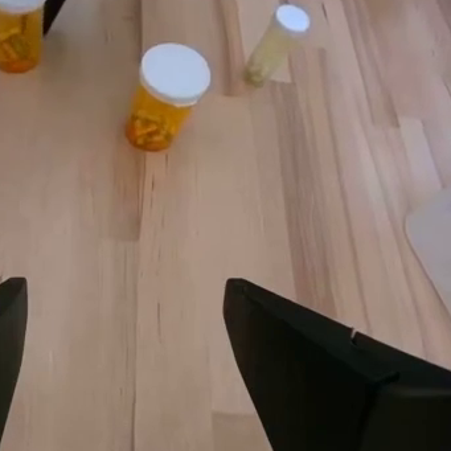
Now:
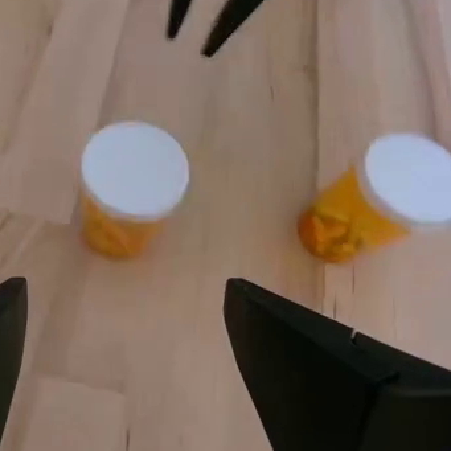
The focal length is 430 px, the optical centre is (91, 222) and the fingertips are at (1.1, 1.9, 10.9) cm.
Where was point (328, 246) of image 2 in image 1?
[145, 139]
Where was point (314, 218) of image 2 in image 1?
[136, 121]
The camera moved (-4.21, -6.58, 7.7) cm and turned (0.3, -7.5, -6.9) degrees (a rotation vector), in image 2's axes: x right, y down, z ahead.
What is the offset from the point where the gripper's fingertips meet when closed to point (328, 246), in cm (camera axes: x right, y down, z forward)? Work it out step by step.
In image 1: (145, 139)
Lens distortion: small
Without the rotation = (145, 139) rotated by (-0.3, 7.5, 6.9) degrees = (213, 150)
Parallax in x = 213 - 328 = -115 px
Pixels from centre = 213 - 91 = 122 px
Depth = (focal length × move right - pixels from centre × move ahead) / parallax = (430 × (-4.21) - 122 × 7.7) / (-115) = (-1810.3 - 939.4) / (-115) = -2749.7 / (-115) = 23.9 cm
Right of the camera = (x - centre x) × depth / focal length = (328 - 91) × 23.9 / 430 = 13.2 cm
Down from the camera = (y - centre y) × depth / focal length = (246 - 222) × 23.9 / 430 = 1.3 cm
Offset = (right, down, depth) - fingertips = (13.2, 1.3, 23.9) - (1.1, 1.9, 10.9) = (12.1, -0.6, 13.0) cm
Between the fingers? no
